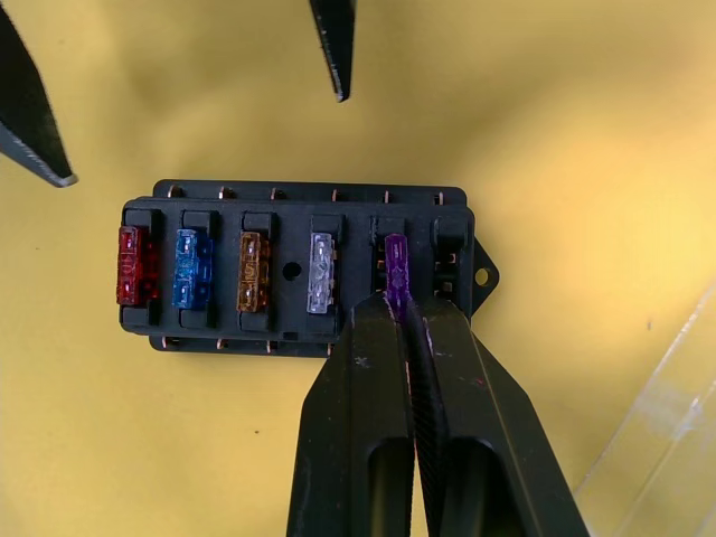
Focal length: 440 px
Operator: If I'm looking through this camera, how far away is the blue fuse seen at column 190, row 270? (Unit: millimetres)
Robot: Depth: 118 mm.
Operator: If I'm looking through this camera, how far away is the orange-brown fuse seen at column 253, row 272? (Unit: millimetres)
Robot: Depth: 118 mm.
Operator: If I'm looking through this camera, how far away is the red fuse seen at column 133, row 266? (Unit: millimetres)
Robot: Depth: 118 mm.
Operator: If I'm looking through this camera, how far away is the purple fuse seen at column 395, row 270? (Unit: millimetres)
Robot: Depth: 106 mm.
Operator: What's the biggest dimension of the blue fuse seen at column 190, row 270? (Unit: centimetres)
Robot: Around 2 cm, longest side.
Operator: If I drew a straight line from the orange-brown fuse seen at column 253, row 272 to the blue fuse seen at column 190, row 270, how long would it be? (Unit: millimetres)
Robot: ~17 mm
